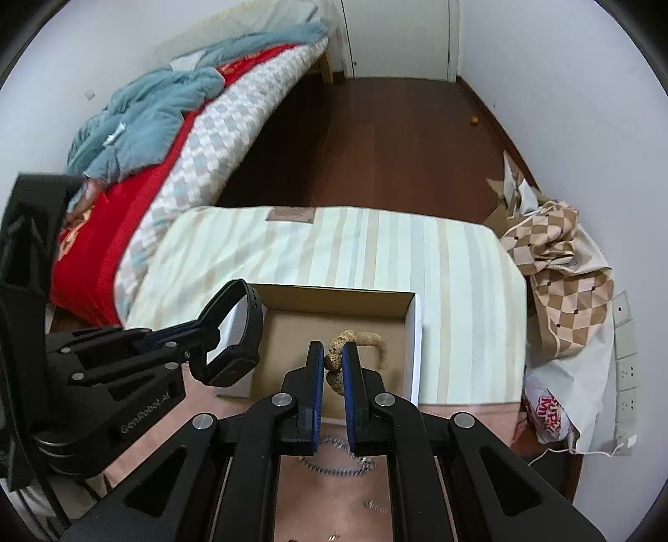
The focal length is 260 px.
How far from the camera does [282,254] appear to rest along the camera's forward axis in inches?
13.51

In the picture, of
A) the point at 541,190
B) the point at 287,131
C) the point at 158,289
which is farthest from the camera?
the point at 287,131

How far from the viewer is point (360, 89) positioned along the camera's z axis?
58.00 inches

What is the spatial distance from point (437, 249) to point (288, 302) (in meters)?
0.197

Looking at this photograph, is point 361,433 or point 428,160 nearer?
point 361,433

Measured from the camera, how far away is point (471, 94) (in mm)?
1269

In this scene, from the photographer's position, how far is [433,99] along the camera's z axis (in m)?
1.313

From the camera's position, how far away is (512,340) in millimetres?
246

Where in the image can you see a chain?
(334, 460)

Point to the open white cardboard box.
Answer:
(411, 347)

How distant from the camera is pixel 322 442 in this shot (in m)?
0.235

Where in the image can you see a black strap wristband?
(241,333)

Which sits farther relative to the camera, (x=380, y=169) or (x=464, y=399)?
(x=380, y=169)

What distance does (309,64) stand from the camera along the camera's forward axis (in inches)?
38.26

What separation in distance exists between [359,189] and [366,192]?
0.034 meters

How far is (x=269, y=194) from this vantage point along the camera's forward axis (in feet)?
3.455

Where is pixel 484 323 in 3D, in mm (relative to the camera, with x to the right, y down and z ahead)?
(178, 47, 262)

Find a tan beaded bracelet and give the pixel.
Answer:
(359, 340)

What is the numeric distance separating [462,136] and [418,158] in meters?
0.382

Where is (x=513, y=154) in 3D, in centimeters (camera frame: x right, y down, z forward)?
(92.0, -65.3, 94.0)

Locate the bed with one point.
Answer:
[200, 137]

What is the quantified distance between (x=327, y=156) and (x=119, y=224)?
97.6 centimetres
